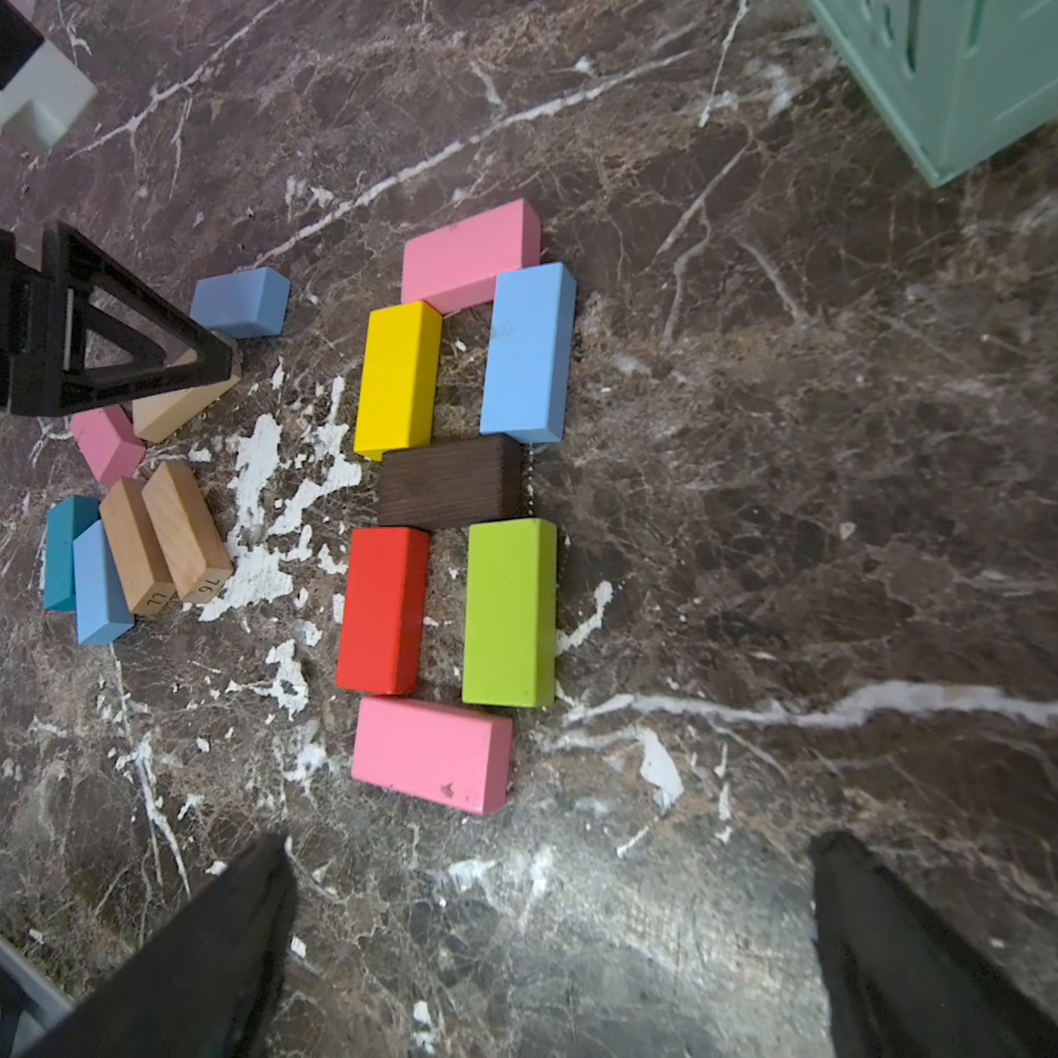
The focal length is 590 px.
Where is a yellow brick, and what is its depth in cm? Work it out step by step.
Location: (399, 368)
Opposite edges: (390, 450), (408, 303)
Span in pixels = sqrt((408 - 390)^2 + (450 - 303)^2) = 148 px
Physical span ≈ 6.0 cm
Depth = focal length * physical span / span in pixels = 590 * 6.0 / 148 = 23.9 cm
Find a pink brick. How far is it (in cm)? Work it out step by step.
Location: (458, 258)
Opposite edges: (401, 289), (540, 236)
Span in pixels = sqrt((540 - 401)^2 + (289 - 236)^2) = 149 px
Physical span ≈ 6.4 cm
Depth = focal length * physical span / span in pixels = 590 * 6.4 / 149 = 25.3 cm
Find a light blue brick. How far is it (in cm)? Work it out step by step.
Location: (529, 354)
Opposite edges: (520, 440), (537, 267)
Span in pixels = sqrt((537 - 520)^2 + (440 - 267)^2) = 174 px
Physical span ≈ 6.3 cm
Depth = focal length * physical span / span in pixels = 590 * 6.3 / 174 = 21.4 cm
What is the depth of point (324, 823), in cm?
24.9
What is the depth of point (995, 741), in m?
0.153
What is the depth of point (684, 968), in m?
0.177
